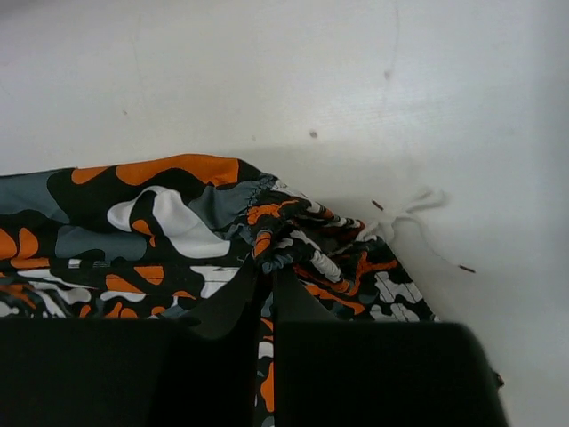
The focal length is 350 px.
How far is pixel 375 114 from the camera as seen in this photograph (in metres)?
0.27

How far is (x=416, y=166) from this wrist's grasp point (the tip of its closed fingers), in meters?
0.17

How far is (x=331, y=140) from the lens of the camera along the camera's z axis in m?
0.28

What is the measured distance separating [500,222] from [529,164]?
0.147 feet

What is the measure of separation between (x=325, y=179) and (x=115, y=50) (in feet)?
0.83

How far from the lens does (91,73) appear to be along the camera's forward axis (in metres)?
0.36

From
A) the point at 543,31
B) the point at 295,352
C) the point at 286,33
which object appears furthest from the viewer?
the point at 286,33

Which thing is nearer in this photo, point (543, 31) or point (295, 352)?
point (295, 352)

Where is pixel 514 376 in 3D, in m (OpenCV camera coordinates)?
(0.172, 0.116, 0.261)

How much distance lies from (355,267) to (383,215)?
57 mm

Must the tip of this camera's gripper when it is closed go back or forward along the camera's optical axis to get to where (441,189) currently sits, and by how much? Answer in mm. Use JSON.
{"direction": "forward", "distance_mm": 113}

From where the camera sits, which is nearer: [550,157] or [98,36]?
[550,157]

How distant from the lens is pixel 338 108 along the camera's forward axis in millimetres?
280

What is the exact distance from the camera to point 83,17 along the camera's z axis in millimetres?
351

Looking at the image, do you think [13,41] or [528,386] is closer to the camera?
[528,386]

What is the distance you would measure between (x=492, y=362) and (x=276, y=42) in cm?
30.9

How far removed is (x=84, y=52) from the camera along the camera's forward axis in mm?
356

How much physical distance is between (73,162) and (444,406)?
1.436 feet

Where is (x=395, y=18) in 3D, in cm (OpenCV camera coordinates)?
(8.2, -15.4, 25.9)

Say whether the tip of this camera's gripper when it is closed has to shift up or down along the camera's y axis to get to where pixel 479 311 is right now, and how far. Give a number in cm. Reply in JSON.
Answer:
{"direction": "down", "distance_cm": 5.1}

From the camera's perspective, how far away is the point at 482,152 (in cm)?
25.1

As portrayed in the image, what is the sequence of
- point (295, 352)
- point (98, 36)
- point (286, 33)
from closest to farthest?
point (295, 352) → point (286, 33) → point (98, 36)

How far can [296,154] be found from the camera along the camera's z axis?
29.6 cm

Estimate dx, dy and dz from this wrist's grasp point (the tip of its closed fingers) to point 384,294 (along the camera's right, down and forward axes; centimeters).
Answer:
(7.8, 3.7, 10.7)

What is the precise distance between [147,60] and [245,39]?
106 mm

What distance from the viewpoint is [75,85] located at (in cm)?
36.6

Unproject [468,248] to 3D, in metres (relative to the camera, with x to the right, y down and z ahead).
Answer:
(0.137, 0.020, 0.261)
